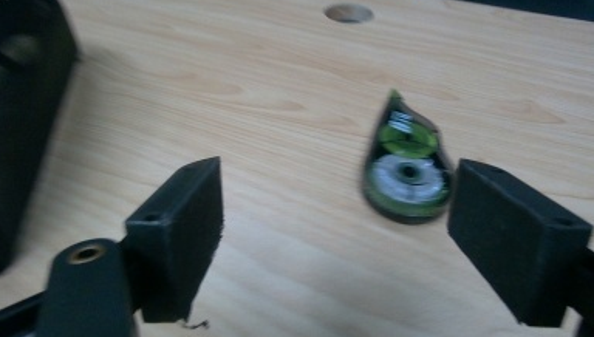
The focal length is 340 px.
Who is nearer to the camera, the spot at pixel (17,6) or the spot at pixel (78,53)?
The spot at pixel (17,6).
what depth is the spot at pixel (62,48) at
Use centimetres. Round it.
Approx. 23 centimetres.
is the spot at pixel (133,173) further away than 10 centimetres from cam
Yes.
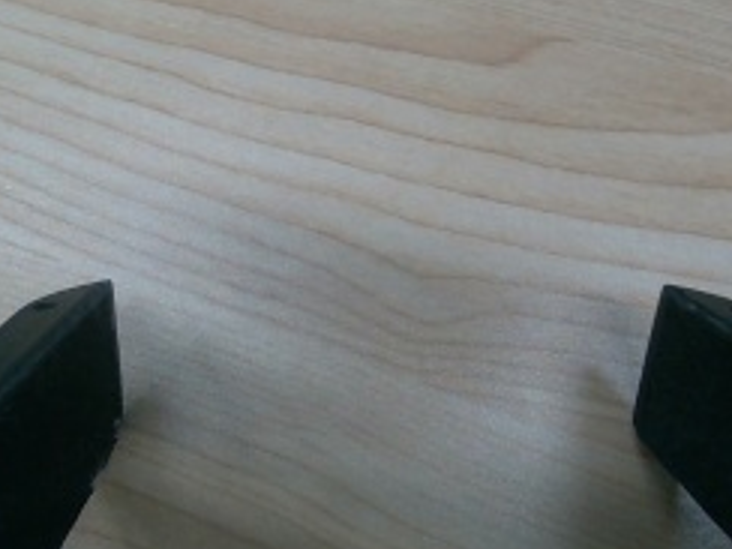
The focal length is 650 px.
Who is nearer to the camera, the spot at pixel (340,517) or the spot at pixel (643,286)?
The spot at pixel (340,517).
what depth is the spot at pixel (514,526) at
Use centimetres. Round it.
Approx. 10 centimetres.
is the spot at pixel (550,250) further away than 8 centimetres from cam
Yes.
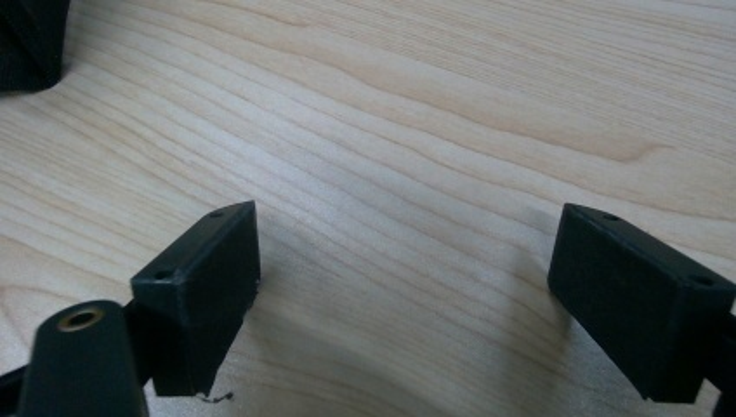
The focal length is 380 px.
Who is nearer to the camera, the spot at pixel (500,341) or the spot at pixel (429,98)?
The spot at pixel (500,341).
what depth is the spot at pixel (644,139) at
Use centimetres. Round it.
Approx. 12 centimetres.
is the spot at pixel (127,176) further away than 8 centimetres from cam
Yes.
